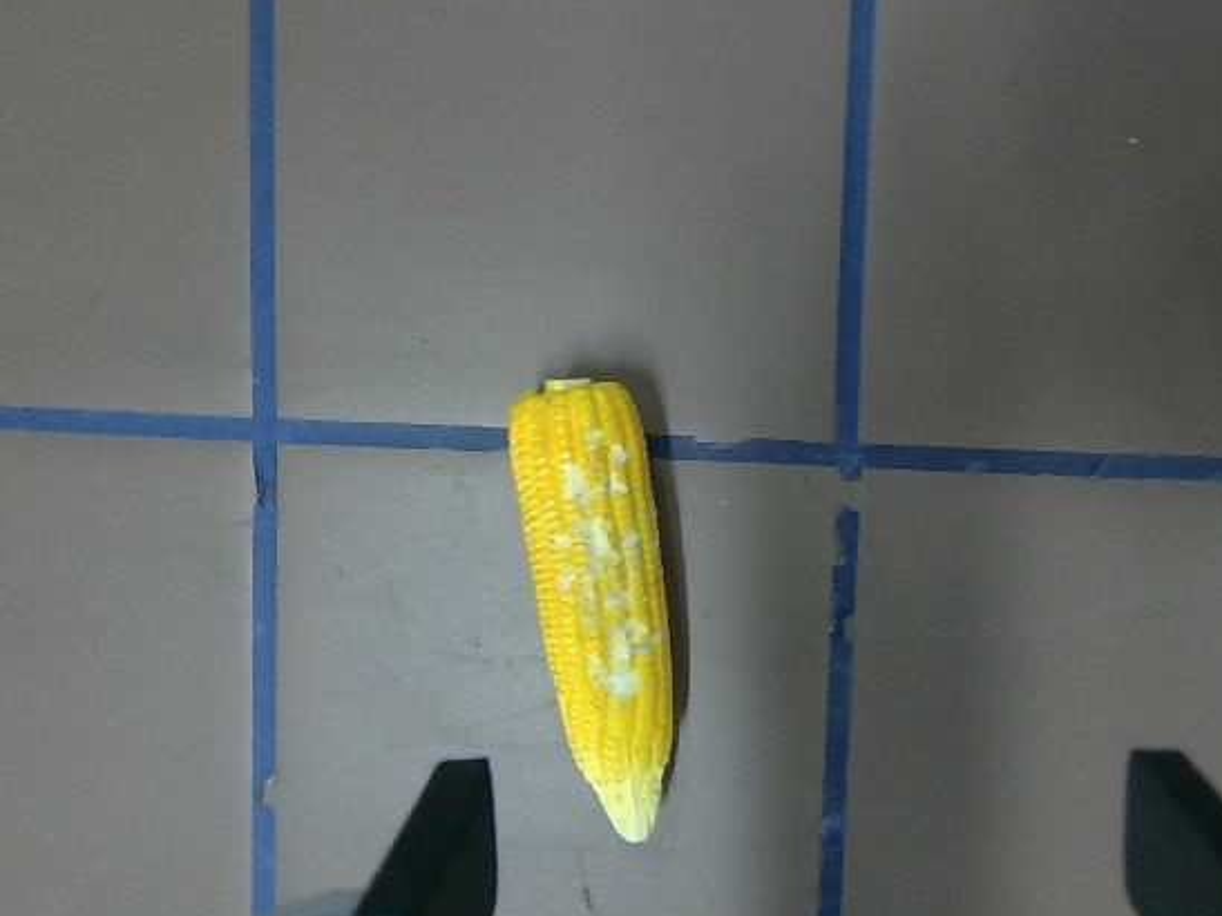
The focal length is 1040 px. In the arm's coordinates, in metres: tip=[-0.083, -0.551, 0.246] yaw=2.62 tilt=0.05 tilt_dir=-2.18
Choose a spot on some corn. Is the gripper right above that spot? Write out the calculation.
Corn: pixel (577, 439)
Spot straight below the gripper: (753, 509)
Error right in the image ~ -0.066 m
Error up in the image ~ 0.034 m
Image right, in the arm's axes = (cos(yaw), sin(yaw)) = (cos(2.62), sin(2.62)) = (-0.867, 0.498)
Image up, in the arm's axes = (-sin(yaw), cos(yaw)) = (-0.498, -0.867)
Move = error right * image right + error up * image up = -0.066 * (-0.867, 0.498) + 0.034 * (-0.498, -0.867) = (0.040, -0.062) m
Target = tip + move = (-0.083, -0.551) + (0.040, -0.062) = (-0.043, -0.613) m
Distance to move = sqrt(0.040**2 + (-0.062)**2) = 0.074 m
Lined up (within 0.02 m)? 0.074 >= 0.02, so no
